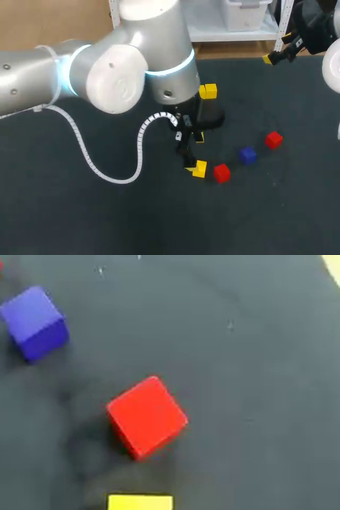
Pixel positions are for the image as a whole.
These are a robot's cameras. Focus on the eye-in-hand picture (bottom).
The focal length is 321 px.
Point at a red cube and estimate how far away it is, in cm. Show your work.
Pixel: (148, 416)
Endpoints: (118, 436), (173, 399)
Apparent size = √((173 - 118)² + (436 - 399)²) = 66 px
Real size ≈ 3.3 cm
Distance = focal length · real size / apparent size = 321 · 3.3 / 66 = 16.1 cm
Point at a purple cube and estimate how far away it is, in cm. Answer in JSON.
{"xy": [32, 325], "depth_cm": 16.6}
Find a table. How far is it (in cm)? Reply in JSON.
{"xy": [272, 322], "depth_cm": 20.6}
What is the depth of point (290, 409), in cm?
19.0
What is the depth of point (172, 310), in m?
0.205
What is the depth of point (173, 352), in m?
0.197
